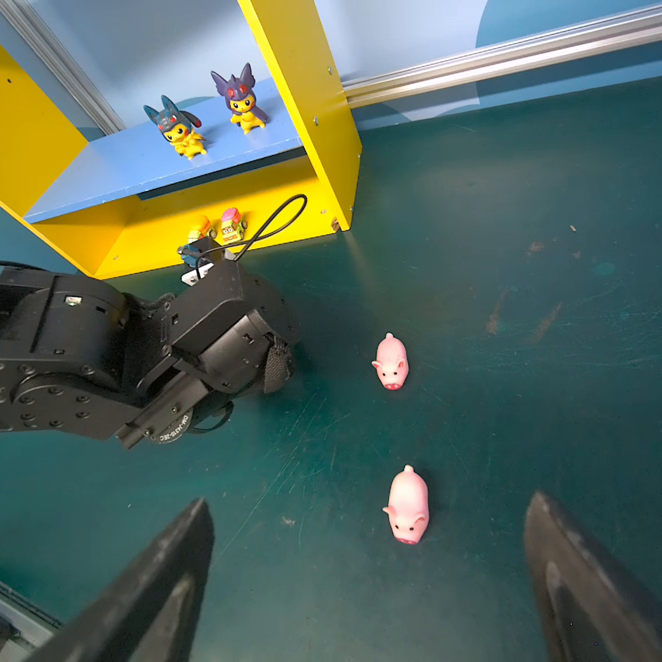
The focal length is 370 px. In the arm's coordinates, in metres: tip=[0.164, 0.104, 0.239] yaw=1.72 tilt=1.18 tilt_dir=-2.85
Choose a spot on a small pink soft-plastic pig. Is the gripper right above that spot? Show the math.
Small pink soft-plastic pig: at (409, 508)
Going straight down, the gripper lands at: (464, 598)
Error right in the picture ~ -0.030 m
Error up in the picture ~ 0.052 m
Picture right, in the arm's axes = (cos(yaw), sin(yaw)) = (cos(1.72), sin(1.72)) = (-0.149, 0.989)
Picture up, in the arm's axes = (-sin(yaw), cos(yaw)) = (-0.989, -0.149)
Move = error right * picture right + error up * picture up = -0.030 * (-0.149, 0.989) + 0.052 * (-0.989, -0.149) = (-0.047, -0.037) m
Target = tip + move = (0.164, 0.104) + (-0.047, -0.037) = (0.117, 0.067) m
Distance to move = sqrt((-0.047)**2 + (-0.037)**2) = 0.060 m
Lined up (within 0.02 m)? 0.060 >= 0.02, so no
